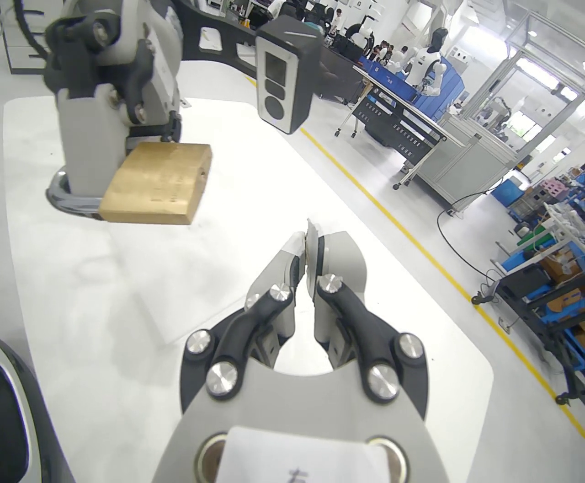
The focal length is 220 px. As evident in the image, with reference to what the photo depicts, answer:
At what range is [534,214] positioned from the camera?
11.913 feet

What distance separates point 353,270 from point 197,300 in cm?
26.6

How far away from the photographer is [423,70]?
2681 mm

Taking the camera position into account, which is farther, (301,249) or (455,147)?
(455,147)

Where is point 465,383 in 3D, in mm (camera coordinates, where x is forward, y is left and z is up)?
(379, -314, -277)

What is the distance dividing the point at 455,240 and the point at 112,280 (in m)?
2.889

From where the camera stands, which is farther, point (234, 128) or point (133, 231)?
point (234, 128)

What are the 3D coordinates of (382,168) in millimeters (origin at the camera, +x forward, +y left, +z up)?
(2869, -1155, 855)

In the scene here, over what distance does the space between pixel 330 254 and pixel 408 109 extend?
2769 mm

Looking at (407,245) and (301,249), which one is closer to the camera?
(301,249)

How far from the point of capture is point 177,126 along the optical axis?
0.442 feet

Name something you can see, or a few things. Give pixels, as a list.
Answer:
- small silver key (312, 240)
- lock (156, 184)

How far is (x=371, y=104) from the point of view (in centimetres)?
259.2

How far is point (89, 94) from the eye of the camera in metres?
0.076

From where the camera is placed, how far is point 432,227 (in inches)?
91.77

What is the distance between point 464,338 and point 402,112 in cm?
264.0

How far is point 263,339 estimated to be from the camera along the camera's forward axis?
8.0 cm

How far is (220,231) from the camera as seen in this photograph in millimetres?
378
